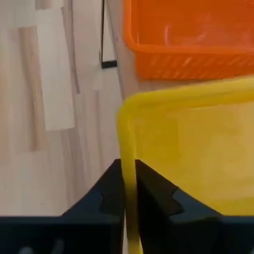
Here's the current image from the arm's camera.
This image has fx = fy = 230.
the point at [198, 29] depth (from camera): 34.5cm
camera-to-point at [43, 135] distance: 31.2cm
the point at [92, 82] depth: 33.9cm
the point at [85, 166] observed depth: 30.6cm
